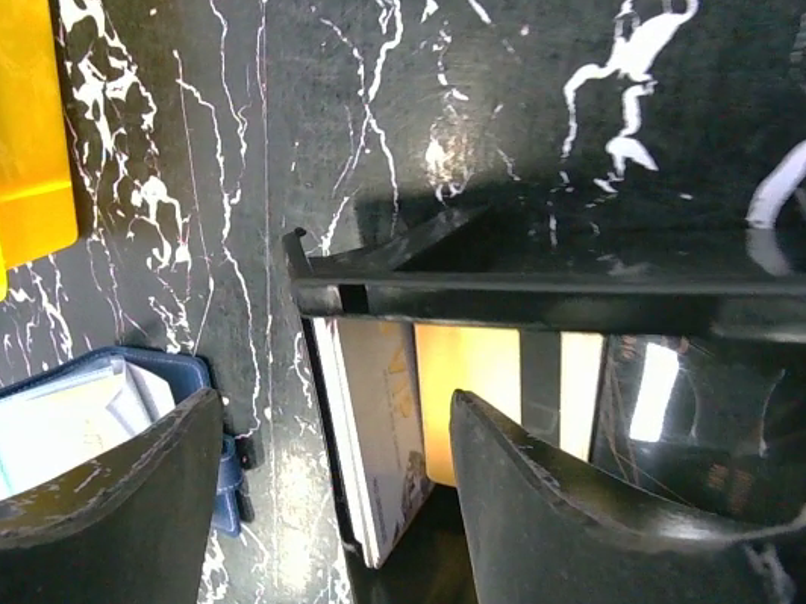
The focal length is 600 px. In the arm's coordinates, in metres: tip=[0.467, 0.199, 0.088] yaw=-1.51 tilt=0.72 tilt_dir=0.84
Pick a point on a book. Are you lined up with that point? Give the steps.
Book: pixel (378, 429)
Where the gripper would land if it went straight down: (434, 328)
Offset right in the image ≈ -0.004 m
Offset up in the image ≈ -0.024 m
Image right, in the arm's axes = (cos(yaw), sin(yaw)) = (cos(-1.51), sin(-1.51)) = (0.061, -0.998)
Image up, in the arm's axes = (-sin(yaw), cos(yaw)) = (0.998, 0.061)
Move = offset right × image right + offset up × image up = -0.004 × (0.061, -0.998) + (-0.024) × (0.998, 0.061) = (-0.024, 0.003) m
New position = tip + move = (0.467, 0.199) + (-0.024, 0.003) = (0.443, 0.202) m
Distance to move = √((-0.024)² + 0.003²) = 0.024 m
Lined up (within 0.02 m)? 0.024 ≥ 0.02, so no
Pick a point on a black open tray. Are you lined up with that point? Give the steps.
Black open tray: pixel (521, 282)
Where the gripper would land if it went straight down: (434, 328)
Offset right in the image ≈ 0.044 m
Offset up in the image ≈ 0.040 m
Image right, in the arm's axes = (cos(yaw), sin(yaw)) = (cos(-1.51), sin(-1.51)) = (0.061, -0.998)
Image up, in the arm's axes = (-sin(yaw), cos(yaw)) = (0.998, 0.061)
Move = offset right × image right + offset up × image up = 0.044 × (0.061, -0.998) + 0.040 × (0.998, 0.061) = (0.043, -0.041) m
New position = tip + move = (0.467, 0.199) + (0.043, -0.041) = (0.510, 0.158) m
Distance to move = √(0.043² + (-0.041)²) = 0.059 m
Lined up (within 0.02 m)? 0.059 ≥ 0.02, so no
